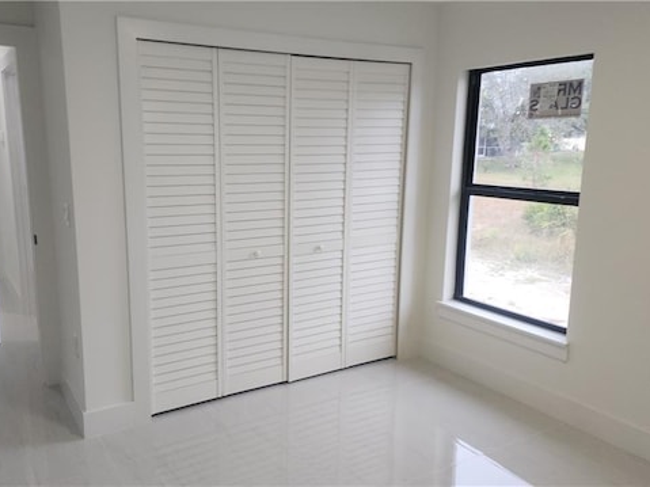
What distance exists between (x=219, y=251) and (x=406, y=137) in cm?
140

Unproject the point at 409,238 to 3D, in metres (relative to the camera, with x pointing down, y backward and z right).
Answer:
(-0.04, -3.63, 0.54)

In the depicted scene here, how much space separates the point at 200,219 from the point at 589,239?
193 cm

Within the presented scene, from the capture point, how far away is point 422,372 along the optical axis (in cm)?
357

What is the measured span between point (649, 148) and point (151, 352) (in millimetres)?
2505

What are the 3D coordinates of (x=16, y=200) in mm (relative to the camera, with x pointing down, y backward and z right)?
(-333, -4098, -2361)

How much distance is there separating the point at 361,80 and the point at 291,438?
2.01 m

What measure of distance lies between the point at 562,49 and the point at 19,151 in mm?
3415

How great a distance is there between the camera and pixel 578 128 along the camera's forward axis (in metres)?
2.87

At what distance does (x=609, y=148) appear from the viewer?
267 centimetres

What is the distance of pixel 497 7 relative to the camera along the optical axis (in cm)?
311

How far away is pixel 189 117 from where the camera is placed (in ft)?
8.84

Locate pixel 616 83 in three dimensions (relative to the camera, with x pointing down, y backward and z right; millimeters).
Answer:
(-729, -2620, 1322)

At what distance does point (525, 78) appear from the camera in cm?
311

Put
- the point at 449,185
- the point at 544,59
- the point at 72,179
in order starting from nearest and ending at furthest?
1. the point at 72,179
2. the point at 544,59
3. the point at 449,185

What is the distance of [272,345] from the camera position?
10.5 ft

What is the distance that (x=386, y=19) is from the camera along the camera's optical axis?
325 centimetres

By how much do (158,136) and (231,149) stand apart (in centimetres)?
40

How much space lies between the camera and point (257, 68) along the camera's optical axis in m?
2.87

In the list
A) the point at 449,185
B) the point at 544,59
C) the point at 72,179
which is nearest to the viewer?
the point at 72,179

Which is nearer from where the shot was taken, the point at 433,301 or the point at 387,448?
the point at 387,448

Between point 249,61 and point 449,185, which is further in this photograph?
point 449,185

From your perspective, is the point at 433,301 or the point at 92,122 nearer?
the point at 92,122
